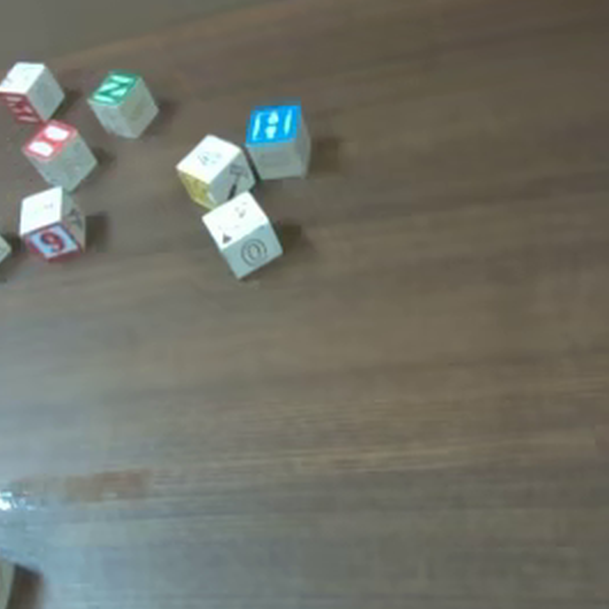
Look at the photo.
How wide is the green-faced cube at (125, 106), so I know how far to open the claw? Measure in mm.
I'd put it at 38 mm.

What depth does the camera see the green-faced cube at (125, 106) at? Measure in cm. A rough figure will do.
50 cm.

